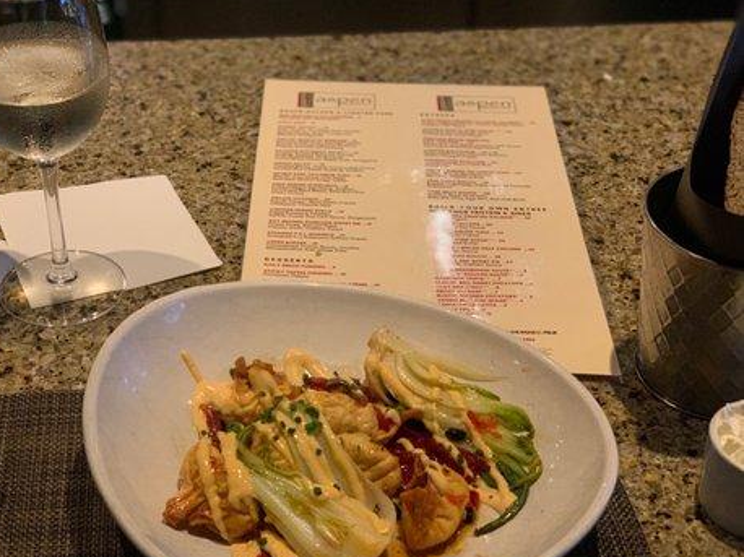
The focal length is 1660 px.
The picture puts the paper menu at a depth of 95.7 cm.
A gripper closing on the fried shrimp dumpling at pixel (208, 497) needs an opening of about 4.3 cm.
